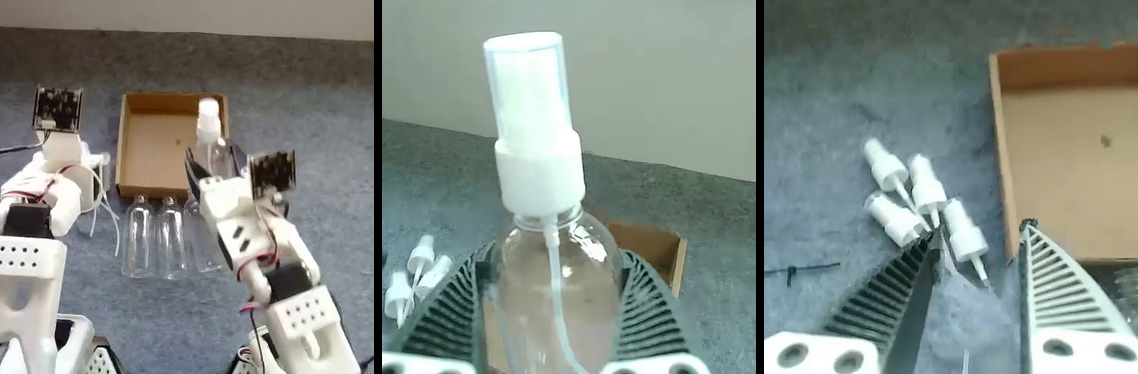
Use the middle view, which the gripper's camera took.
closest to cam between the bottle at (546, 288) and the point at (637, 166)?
the bottle at (546, 288)
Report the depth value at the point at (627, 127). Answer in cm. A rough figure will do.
~44 cm
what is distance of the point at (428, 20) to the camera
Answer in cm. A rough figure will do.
~47 cm
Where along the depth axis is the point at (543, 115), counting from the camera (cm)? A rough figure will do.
~8 cm
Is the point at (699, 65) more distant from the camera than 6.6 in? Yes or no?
yes
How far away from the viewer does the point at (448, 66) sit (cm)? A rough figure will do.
~50 cm
